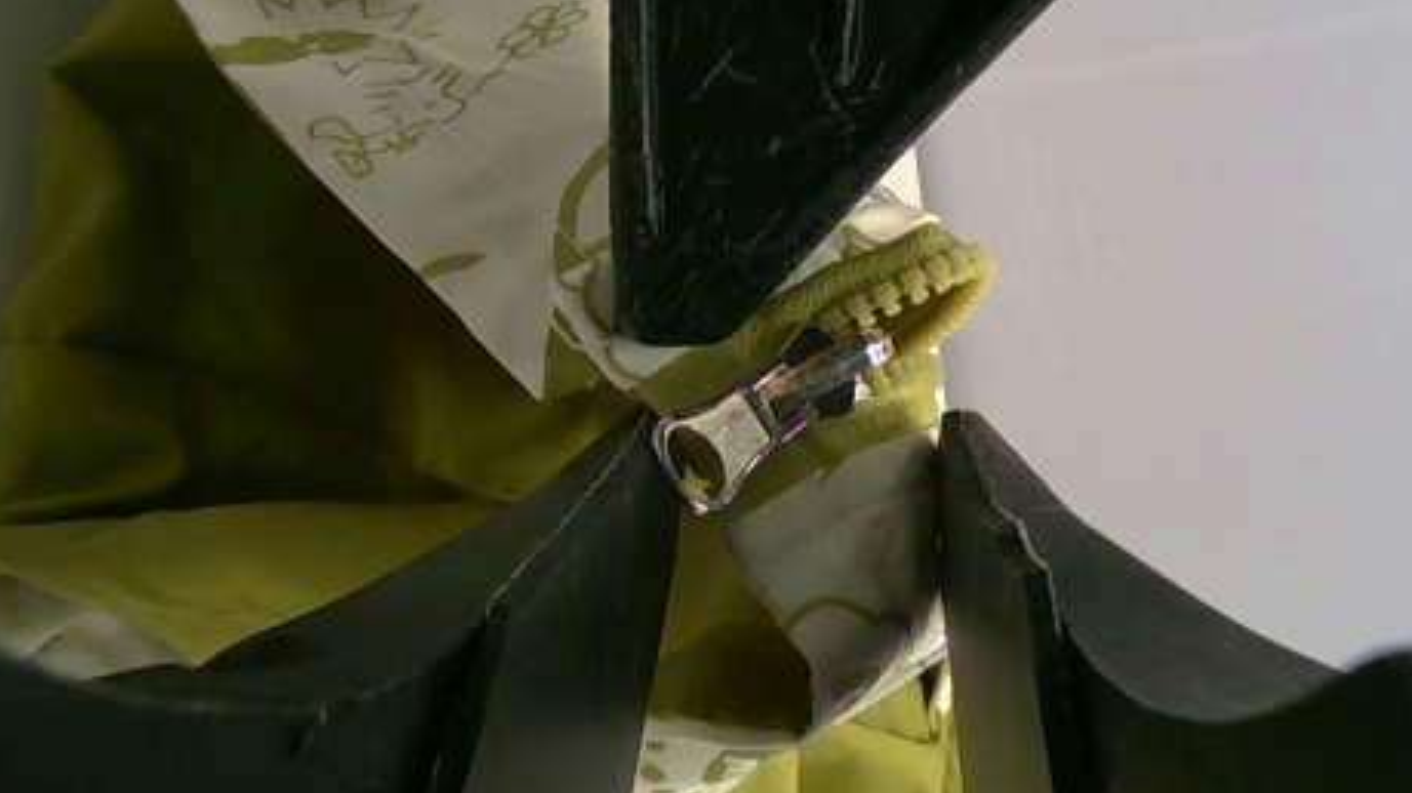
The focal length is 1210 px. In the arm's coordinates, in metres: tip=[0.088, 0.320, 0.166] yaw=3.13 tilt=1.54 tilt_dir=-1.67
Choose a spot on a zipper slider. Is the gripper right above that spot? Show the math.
Zipper slider: at (715, 444)
Spot straight below the gripper: (805, 434)
Error right in the image ≈ -0.016 m
Error up in the image ≈ -0.008 m
Image right, in the arm's axes = (cos(yaw), sin(yaw)) = (cos(3.13), sin(3.13)) = (-1.000, 0.012)
Image up, in the arm's axes = (-sin(yaw), cos(yaw)) = (-0.012, -1.000)
Move = error right × image right + error up × image up = -0.016 × (-1.000, 0.012) + (-0.008) × (-0.012, -1.000) = (0.016, 0.008) m
Target = tip + move = (0.088, 0.320) + (0.016, 0.008) = (0.104, 0.328) m
Length of the move = √(0.016² + 0.008²) = 0.018 m
Lined up (within 0.02 m)? 0.018 < 0.02, so yes
